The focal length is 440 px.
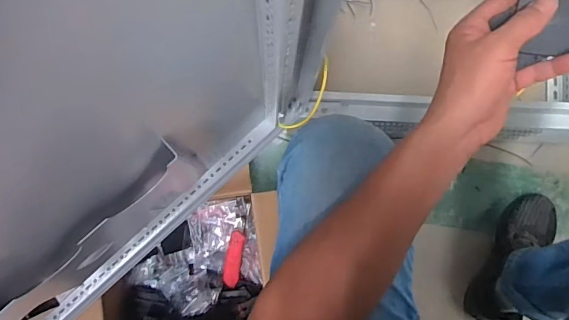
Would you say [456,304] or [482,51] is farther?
[456,304]

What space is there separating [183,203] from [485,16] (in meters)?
0.459

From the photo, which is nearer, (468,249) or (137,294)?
(137,294)

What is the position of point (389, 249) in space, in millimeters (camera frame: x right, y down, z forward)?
(93, 79, 389)

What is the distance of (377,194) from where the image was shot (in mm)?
382

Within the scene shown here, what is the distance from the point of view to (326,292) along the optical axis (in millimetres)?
388

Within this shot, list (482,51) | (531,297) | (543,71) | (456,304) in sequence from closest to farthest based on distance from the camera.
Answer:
(482,51), (543,71), (531,297), (456,304)

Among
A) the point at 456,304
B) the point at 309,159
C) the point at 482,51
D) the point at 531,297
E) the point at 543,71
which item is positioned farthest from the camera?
the point at 456,304

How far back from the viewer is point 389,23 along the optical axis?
3.188 ft

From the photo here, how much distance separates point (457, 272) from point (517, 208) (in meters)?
0.176

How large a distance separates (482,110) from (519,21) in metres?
0.074

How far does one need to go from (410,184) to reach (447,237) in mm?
614

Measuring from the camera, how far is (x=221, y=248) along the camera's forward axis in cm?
84.6

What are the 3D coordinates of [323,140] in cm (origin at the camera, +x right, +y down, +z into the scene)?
(3.9, -2.0, 44.6)

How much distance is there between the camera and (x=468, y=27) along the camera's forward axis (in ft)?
1.235

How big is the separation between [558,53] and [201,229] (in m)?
0.640

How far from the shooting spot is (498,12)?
375 millimetres

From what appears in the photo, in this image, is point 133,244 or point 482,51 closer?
point 482,51

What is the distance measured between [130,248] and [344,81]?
60.3cm

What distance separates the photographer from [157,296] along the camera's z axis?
0.807 m

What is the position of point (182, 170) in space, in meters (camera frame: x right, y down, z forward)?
(-0.142, 0.015, 0.610)

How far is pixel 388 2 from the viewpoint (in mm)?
958

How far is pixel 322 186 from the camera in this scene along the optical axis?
1.435 ft
